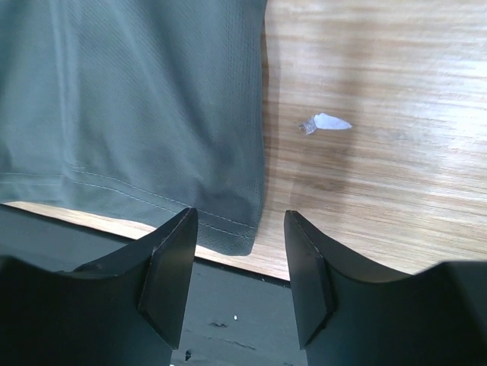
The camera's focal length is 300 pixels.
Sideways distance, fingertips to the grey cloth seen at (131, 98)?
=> Left 5.8 cm.
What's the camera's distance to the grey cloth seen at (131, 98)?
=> 15.9 cm.
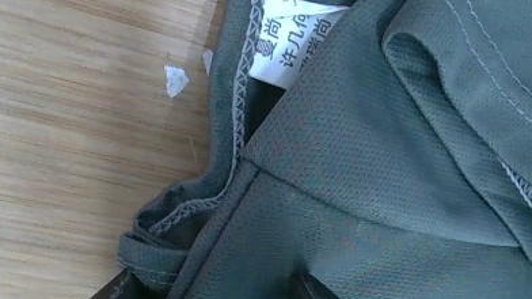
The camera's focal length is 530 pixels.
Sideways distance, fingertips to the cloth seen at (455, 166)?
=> Right 7.0 cm.
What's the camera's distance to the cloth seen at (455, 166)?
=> 15.6 cm.
